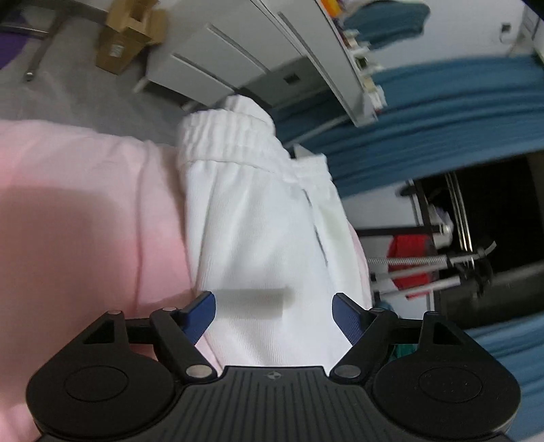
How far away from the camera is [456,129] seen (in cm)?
135.3

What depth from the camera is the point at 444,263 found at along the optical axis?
1104mm

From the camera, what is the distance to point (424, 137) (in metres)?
1.49

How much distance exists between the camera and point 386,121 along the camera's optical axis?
160.2 centimetres

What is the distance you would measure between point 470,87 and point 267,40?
1565 millimetres

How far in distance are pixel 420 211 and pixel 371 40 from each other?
1.23 m

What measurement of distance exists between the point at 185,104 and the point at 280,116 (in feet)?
3.36

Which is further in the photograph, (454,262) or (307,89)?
(307,89)

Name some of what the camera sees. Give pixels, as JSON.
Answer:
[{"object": "waistband", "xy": [224, 133]}]

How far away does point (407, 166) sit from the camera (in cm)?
156.2

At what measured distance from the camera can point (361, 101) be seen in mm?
1290

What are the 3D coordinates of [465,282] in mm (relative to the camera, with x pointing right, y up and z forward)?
(888, -237, 939)

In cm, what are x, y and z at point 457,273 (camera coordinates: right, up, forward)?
(88.1, -20.1, 100.4)

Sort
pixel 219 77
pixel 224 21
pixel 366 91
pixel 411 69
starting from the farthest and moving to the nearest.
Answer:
pixel 411 69
pixel 366 91
pixel 219 77
pixel 224 21

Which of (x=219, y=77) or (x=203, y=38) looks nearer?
(x=203, y=38)

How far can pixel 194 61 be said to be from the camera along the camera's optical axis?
2.530ft

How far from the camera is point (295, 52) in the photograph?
0.84 metres

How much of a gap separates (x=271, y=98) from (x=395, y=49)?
3.399 feet
